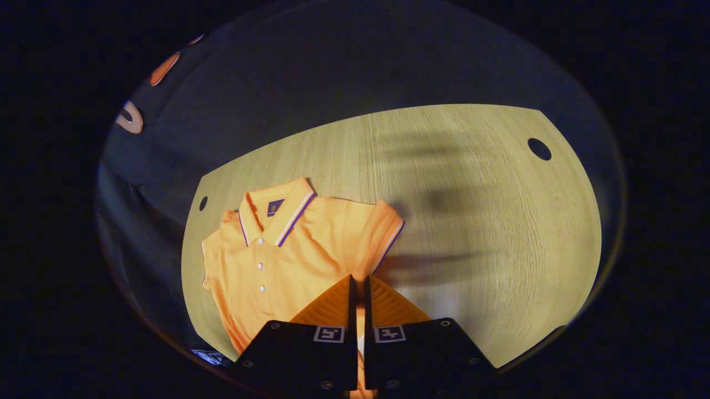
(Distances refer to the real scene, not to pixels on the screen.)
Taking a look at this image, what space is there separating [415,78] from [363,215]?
0.846 ft

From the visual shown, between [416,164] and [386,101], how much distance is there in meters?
0.153

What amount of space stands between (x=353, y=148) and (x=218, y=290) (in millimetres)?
409

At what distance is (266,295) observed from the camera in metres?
0.219

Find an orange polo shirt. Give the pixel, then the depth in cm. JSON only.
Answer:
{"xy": [277, 261], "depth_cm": 23.8}

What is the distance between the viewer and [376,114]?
288 millimetres

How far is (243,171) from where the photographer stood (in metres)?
0.361

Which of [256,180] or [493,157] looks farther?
[256,180]

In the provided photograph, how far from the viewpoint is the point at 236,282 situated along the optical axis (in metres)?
0.242

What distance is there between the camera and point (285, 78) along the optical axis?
0.640ft

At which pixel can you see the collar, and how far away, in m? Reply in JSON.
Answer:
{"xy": [277, 213], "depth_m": 0.266}

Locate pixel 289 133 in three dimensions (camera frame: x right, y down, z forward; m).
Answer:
(-0.144, -0.176, 0.341)

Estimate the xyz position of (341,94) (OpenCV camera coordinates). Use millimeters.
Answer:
(-23, -210, 246)

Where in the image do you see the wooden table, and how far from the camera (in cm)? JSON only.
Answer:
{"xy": [488, 232], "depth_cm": 15.7}

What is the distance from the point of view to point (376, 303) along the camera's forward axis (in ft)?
0.297

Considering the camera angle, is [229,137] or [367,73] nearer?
[367,73]

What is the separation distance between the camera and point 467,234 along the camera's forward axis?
16.5 cm

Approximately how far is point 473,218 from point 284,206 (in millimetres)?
265

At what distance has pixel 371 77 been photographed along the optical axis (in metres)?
0.208
